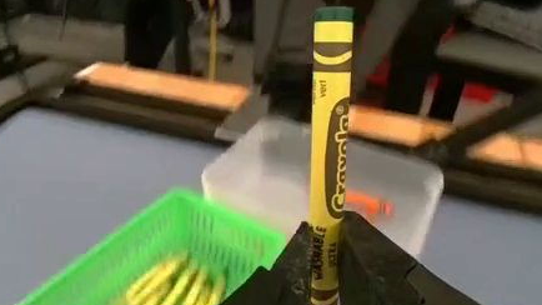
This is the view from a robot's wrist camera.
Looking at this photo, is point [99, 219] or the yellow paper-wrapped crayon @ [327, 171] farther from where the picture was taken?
Point [99, 219]
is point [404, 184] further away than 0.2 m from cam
Yes
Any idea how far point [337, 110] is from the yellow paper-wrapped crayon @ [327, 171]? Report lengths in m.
0.014 m
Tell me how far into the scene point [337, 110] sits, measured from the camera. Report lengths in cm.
8.9 cm
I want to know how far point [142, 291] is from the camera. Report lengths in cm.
30.7 cm
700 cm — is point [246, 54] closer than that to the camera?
Yes
